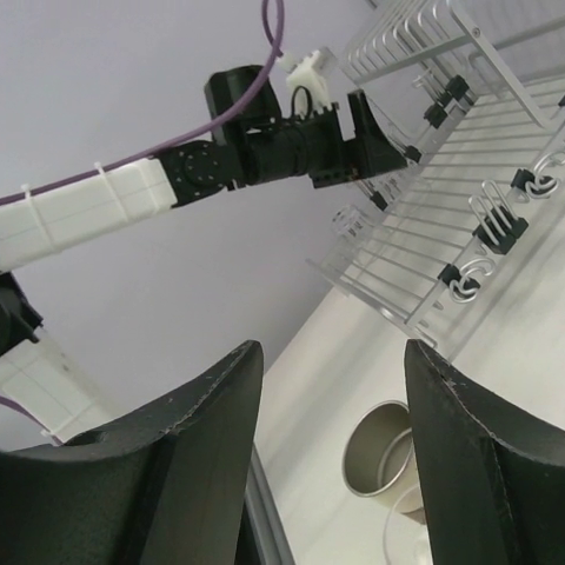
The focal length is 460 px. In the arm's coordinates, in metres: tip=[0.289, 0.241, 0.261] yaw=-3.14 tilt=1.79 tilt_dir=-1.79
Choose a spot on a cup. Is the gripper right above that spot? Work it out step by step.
Cup: at (380, 470)
Where the gripper would land: right of the picture
Gap right in the picture ≈ -0.145 m
Gap up in the picture ≈ 0.135 m
Picture right, in the arm's axes = (cos(yaw), sin(yaw)) = (cos(-3.14), sin(-3.14)) = (-1.000, -0.002)
Picture up, in the arm's axes = (-sin(yaw), cos(yaw)) = (0.002, -1.000)
Move = gap right * picture right + gap up * picture up = -0.145 * (-1.000, -0.002) + 0.135 * (0.002, -1.000) = (0.145, -0.135) m
Target = tip + move = (0.289, 0.241) + (0.145, -0.135) = (0.434, 0.106) m
Distance to move = sqrt(0.145^2 + (-0.135)^2) = 0.198 m
Lined up (within 0.02 m)? 0.198 >= 0.02, so no
